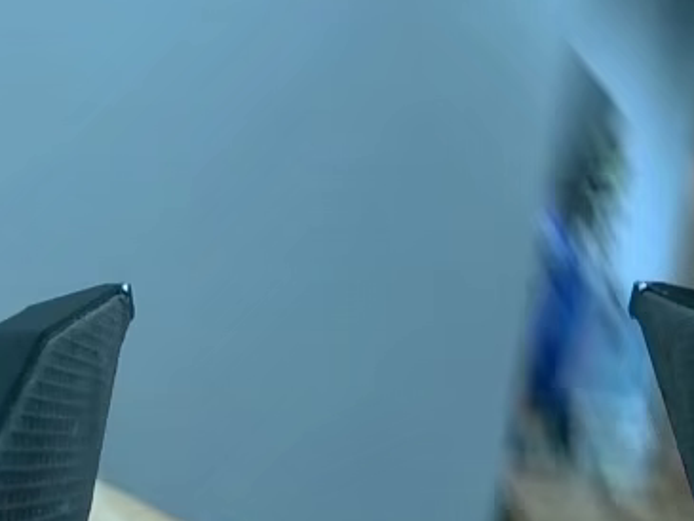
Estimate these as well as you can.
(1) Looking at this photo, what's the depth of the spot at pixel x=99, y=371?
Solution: 9.3 cm
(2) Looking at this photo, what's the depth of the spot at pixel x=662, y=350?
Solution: 10.1 cm
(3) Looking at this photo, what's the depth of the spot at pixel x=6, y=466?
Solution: 6.6 cm
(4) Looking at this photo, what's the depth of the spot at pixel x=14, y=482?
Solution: 6.8 cm
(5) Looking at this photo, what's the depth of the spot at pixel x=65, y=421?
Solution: 8.0 cm
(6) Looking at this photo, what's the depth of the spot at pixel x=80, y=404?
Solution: 8.5 cm
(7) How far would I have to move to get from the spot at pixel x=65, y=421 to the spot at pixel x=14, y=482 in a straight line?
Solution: 1.2 cm
